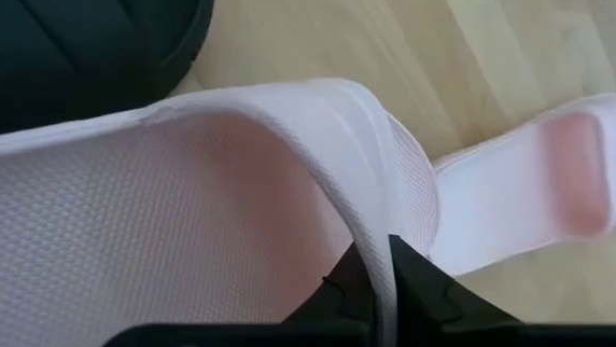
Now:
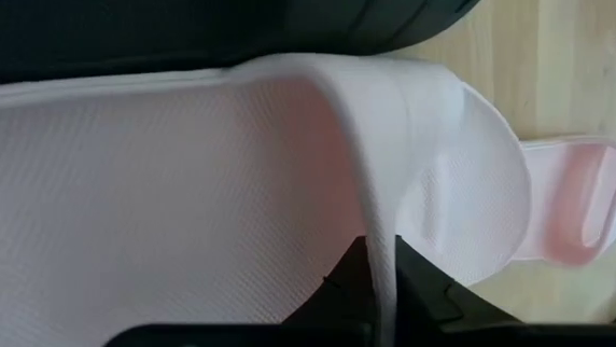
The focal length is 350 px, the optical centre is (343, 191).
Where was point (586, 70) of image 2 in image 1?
[540, 44]
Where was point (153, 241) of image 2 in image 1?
hidden
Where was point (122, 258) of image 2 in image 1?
out of view
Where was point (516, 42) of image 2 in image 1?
[448, 53]
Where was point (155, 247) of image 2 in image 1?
hidden
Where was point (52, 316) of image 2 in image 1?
out of view
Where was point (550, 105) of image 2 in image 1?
[513, 90]
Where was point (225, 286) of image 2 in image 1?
out of view
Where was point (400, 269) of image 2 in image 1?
on the gripper
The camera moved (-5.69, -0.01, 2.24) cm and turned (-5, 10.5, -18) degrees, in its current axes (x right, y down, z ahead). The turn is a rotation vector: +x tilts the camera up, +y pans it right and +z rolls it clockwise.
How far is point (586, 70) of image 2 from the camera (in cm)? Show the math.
Match in image 1: (540, 44)
Lens distortion: small
Corrected for the turn = (540, 44) rotated by (5, -10.5, 18) degrees = (505, 78)
Parallax in x = 505 - 586 = -81 px
Pixels from centre = 505 - 343 = 162 px
Depth = (focal length * move right - pixels from centre * move ahead) / parallax = (350 * (-5.69) - 162 * 2.24) / (-81) = (-1991.5 - 362.88) / (-81) = -2354.38 / (-81) = 29.1 cm
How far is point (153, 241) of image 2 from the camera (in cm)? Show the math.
Match in image 1: hidden, so can't triangulate
Depth by eye ~ 12.7 cm
